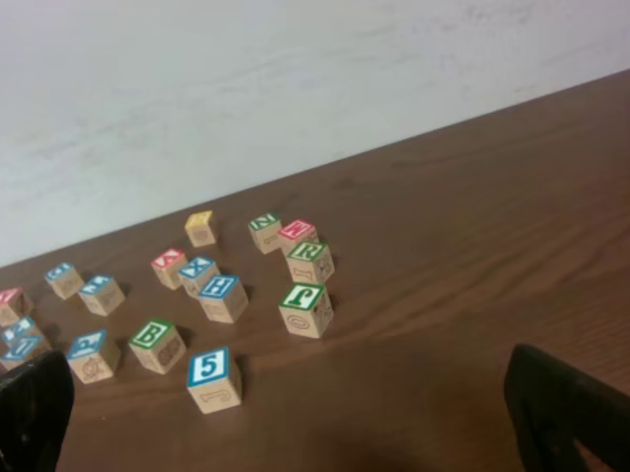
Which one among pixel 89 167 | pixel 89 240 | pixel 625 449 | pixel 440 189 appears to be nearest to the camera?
pixel 625 449

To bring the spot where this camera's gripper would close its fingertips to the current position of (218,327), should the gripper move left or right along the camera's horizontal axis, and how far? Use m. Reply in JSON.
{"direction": "left", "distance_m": 0.079}

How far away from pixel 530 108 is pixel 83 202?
0.640 meters

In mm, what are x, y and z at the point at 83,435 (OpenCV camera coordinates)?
(-176, 152, 309)

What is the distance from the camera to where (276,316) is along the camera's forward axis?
36.9 centimetres

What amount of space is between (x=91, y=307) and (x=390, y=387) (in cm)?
32.9

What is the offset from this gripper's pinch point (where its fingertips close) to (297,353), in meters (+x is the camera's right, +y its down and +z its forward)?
(-0.007, 0.056, 0.234)

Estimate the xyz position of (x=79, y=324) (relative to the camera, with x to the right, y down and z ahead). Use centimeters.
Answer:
(-25.2, 9.5, 43.5)

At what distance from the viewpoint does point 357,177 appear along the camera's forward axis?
1.837ft

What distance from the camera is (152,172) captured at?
58.4 cm

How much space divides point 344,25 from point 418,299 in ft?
1.213

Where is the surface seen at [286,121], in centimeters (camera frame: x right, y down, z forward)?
(-4.0, -15.7, 58.1)

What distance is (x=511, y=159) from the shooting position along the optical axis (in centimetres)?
49.8

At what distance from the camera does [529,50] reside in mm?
592

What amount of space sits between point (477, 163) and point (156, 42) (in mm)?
411

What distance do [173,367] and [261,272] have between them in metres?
0.130

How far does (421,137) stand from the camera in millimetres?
612

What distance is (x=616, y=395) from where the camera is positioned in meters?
0.072

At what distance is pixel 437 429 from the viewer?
0.830ft

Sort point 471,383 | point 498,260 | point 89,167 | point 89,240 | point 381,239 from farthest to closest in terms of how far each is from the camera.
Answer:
point 89,240 > point 89,167 > point 381,239 > point 498,260 > point 471,383

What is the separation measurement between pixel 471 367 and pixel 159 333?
23.5 centimetres

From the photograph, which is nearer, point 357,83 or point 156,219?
point 357,83

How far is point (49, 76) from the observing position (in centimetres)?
50.1

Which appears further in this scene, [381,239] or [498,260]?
[381,239]

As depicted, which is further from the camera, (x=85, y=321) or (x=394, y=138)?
(x=394, y=138)

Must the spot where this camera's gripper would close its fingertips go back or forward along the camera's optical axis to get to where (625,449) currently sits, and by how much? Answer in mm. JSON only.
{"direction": "back", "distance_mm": 28}

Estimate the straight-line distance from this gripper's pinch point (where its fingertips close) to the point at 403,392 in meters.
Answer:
0.206
